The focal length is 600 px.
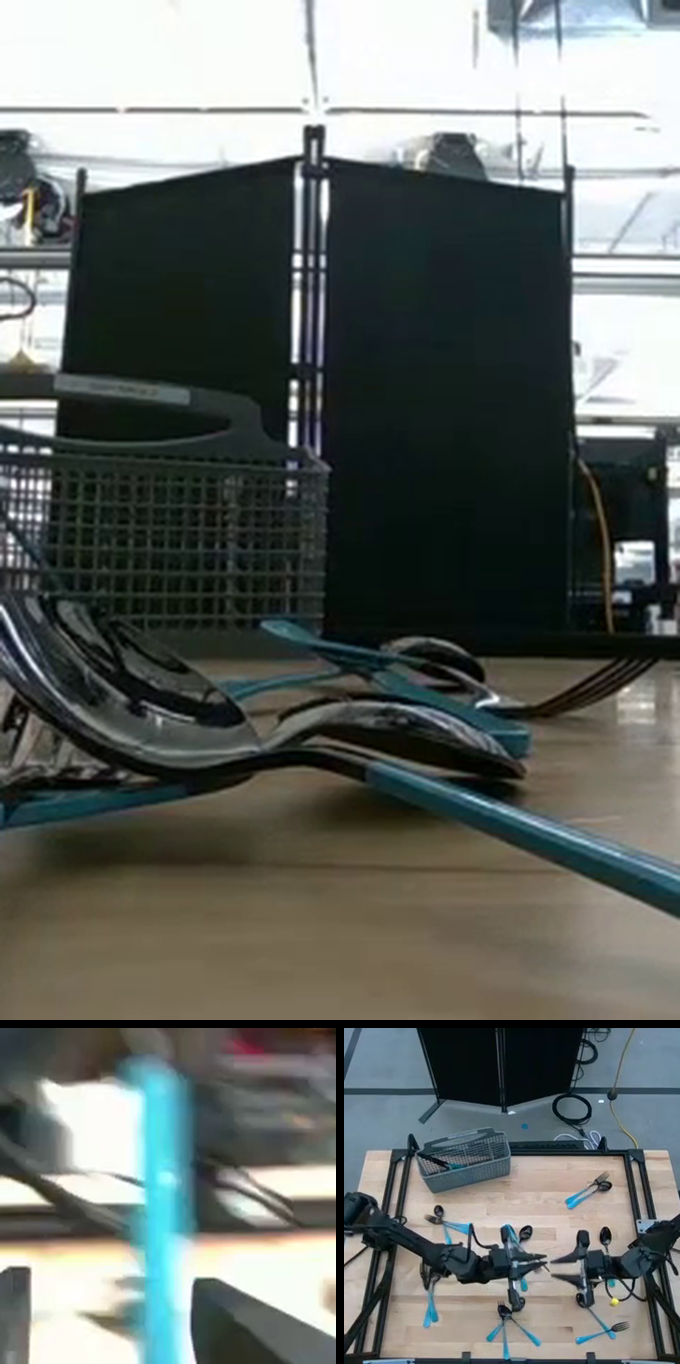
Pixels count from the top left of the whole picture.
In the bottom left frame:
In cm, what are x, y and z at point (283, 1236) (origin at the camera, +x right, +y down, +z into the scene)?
(12.2, 4.4, 69.7)

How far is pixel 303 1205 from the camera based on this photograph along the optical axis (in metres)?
0.736

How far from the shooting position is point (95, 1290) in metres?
0.576

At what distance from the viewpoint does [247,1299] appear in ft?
0.303

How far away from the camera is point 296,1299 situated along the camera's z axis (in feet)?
1.909

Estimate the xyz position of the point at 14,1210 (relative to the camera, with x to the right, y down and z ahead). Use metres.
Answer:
(-0.180, 0.017, 0.684)

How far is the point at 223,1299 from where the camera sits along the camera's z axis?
3.65 inches

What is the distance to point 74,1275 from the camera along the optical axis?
600 mm

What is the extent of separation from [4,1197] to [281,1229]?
321 millimetres

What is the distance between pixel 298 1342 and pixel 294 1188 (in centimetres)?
71.1

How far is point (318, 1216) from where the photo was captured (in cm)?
71.0

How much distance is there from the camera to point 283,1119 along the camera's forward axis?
7.736 feet
